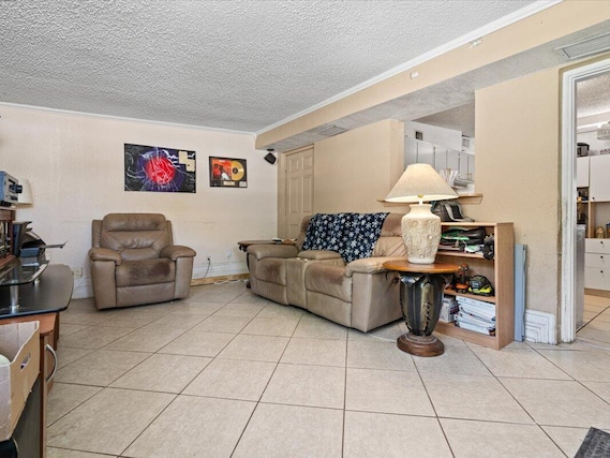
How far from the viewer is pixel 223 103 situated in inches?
146

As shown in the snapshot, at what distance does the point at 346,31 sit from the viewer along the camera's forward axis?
2.28m

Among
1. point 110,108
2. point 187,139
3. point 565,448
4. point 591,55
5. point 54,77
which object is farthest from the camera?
point 187,139

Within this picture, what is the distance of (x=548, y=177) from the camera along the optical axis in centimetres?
234

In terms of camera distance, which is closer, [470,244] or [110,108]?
[470,244]

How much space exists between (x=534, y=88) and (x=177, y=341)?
3.29m

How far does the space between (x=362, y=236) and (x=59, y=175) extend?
3.62 m

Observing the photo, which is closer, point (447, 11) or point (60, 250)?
point (447, 11)

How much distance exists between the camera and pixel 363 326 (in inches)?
100

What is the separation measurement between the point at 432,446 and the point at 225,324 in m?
1.98

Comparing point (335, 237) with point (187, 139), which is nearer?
point (335, 237)

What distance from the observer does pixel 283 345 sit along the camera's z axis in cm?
237

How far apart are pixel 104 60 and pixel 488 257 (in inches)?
133

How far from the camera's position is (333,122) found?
3.65m

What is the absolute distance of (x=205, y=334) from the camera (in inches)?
103

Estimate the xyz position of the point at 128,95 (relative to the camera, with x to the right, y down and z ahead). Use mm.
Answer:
(-1868, -1404, 3414)

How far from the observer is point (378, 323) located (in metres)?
2.63

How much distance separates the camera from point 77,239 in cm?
392

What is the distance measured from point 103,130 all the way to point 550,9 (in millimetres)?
4533

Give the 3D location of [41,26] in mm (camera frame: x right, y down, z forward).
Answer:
(-1788, -1374, 2195)

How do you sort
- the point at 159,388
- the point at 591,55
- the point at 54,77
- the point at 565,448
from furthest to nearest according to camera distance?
the point at 54,77
the point at 591,55
the point at 159,388
the point at 565,448

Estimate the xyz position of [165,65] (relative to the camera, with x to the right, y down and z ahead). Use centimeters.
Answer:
(-119, -140, 277)

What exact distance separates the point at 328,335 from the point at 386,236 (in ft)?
3.67
